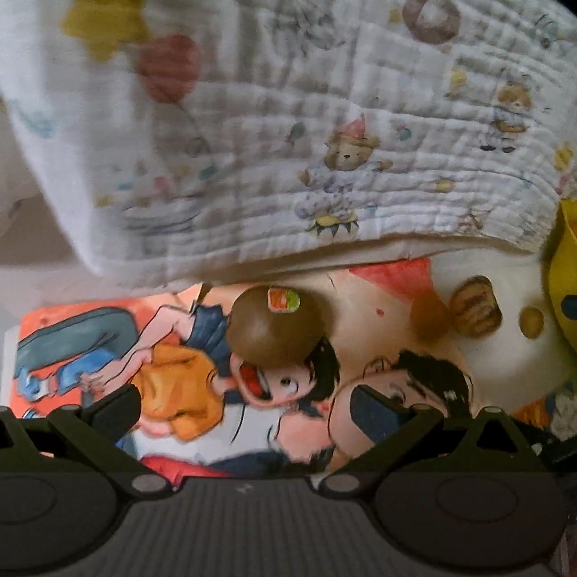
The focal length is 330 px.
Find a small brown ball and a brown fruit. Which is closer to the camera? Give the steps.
Small brown ball: at (527, 315), depth ≈ 23.1 cm
Brown fruit: at (275, 325), depth ≈ 20.7 cm
Depths: 20.7 < 23.1
Answer: brown fruit
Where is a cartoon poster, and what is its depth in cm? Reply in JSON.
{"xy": [216, 415], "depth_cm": 21.1}
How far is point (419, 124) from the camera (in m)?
0.141
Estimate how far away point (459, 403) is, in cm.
20.5
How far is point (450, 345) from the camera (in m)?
0.235
